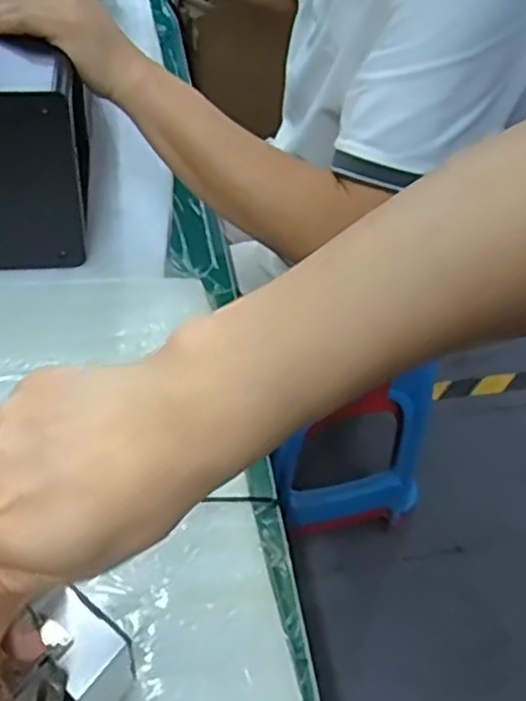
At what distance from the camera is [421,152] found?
59.0cm

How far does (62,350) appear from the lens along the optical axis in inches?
25.17

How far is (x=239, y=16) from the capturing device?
114.0 cm

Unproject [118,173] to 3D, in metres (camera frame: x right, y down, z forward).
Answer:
(-0.157, -0.192, 0.782)

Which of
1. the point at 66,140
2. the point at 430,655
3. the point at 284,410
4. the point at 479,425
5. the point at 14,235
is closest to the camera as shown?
the point at 284,410

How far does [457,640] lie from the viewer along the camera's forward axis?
1.40 m

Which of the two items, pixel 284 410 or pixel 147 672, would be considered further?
pixel 147 672

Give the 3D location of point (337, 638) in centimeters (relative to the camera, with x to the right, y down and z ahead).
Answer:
(12.9, 50.2, 134.5)

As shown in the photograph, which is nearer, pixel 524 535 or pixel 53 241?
pixel 53 241

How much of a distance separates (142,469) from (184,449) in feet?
0.06

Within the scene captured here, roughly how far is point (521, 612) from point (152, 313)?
108.4 centimetres

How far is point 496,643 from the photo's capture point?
1.41 meters

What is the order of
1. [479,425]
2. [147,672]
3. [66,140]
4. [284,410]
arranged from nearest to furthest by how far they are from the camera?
[284,410] → [147,672] → [66,140] → [479,425]

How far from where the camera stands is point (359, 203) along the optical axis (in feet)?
1.91

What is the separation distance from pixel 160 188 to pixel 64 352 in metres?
0.24

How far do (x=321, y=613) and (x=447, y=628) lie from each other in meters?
0.24

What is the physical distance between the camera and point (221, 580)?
53.3 centimetres

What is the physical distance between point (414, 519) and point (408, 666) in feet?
0.82

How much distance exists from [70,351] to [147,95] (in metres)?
0.23

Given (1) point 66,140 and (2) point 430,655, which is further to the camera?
(2) point 430,655

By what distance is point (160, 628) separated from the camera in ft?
1.67

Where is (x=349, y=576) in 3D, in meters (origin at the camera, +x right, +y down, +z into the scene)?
(0.155, 0.402, 1.369)

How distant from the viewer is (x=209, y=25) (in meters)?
1.20
